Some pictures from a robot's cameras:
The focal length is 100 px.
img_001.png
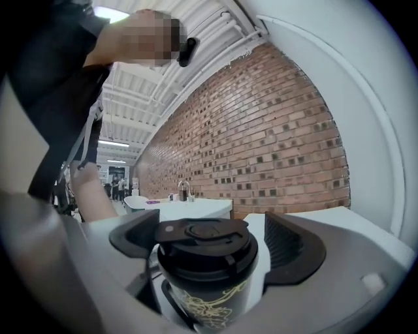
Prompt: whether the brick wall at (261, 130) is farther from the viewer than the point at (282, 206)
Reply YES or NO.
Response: YES.

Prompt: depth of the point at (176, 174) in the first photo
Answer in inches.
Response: 58.2

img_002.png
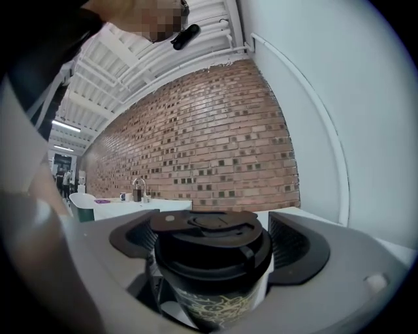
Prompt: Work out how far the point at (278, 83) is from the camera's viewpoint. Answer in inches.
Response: 22.8

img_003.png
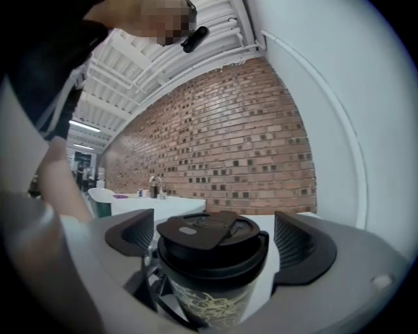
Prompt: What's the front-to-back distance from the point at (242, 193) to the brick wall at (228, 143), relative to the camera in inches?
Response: 4.2

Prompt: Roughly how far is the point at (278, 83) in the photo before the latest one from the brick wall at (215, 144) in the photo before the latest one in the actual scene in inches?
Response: 29.6

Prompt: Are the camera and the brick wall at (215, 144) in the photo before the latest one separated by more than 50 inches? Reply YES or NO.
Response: NO.

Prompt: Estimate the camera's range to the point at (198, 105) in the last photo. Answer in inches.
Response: 40.8

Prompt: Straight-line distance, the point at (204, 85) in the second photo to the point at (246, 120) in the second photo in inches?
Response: 27.4

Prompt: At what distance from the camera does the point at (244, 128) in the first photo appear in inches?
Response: 30.9

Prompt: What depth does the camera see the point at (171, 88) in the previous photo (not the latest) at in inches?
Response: 45.4

